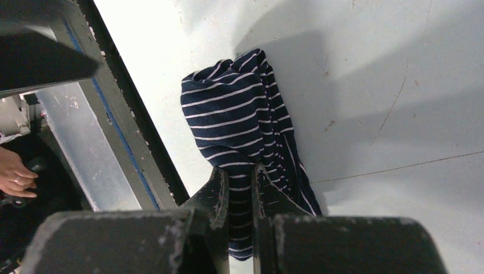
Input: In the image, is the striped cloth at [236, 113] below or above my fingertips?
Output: The striped cloth at [236, 113] appears above the fingertips in the image.
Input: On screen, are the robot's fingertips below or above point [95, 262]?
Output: The robot's fingertips appear above point [95, 262] in the 2D image.
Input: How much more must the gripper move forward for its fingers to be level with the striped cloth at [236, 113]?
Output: That'd be 5 mm.
